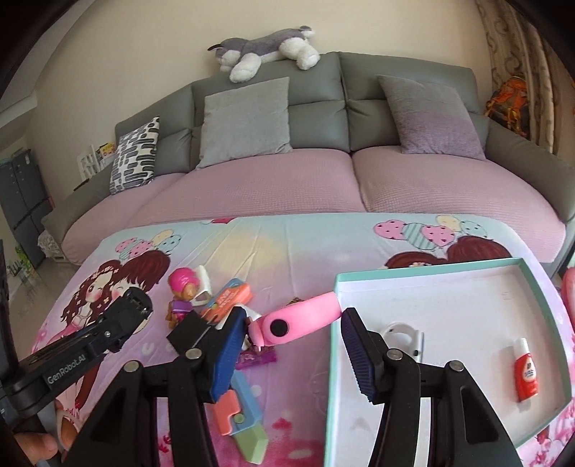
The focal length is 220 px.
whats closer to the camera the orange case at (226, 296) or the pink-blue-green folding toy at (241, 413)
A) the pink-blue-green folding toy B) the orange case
A) the pink-blue-green folding toy
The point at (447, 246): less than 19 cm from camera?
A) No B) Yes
A) No
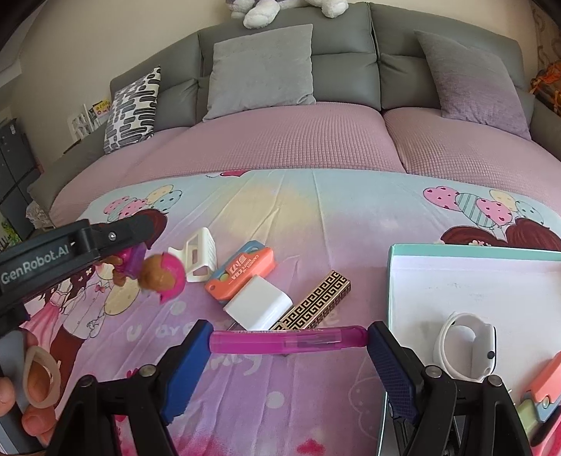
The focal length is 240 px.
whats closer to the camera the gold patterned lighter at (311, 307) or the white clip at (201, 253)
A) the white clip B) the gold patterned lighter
B) the gold patterned lighter
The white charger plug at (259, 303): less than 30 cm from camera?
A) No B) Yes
B) Yes
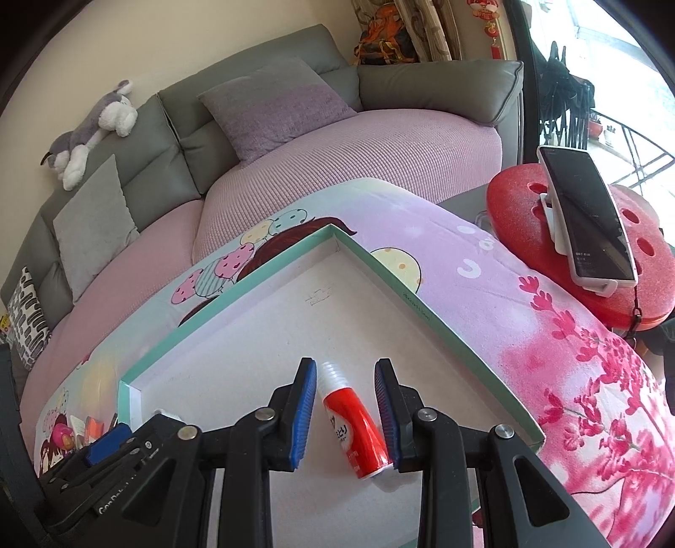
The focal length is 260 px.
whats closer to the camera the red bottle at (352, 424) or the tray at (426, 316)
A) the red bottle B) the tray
A) the red bottle
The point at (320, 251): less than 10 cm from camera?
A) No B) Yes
A) No
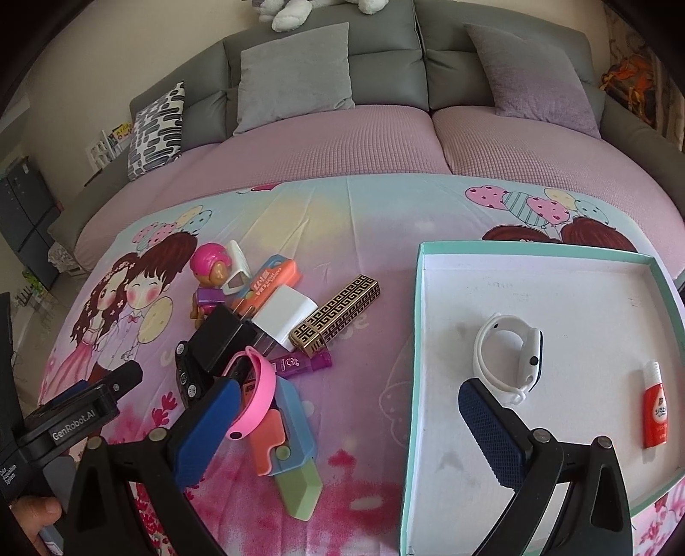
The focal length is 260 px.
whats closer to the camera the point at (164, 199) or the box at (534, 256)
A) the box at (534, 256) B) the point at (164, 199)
A) the box at (534, 256)
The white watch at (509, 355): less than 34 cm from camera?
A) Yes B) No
A) Yes
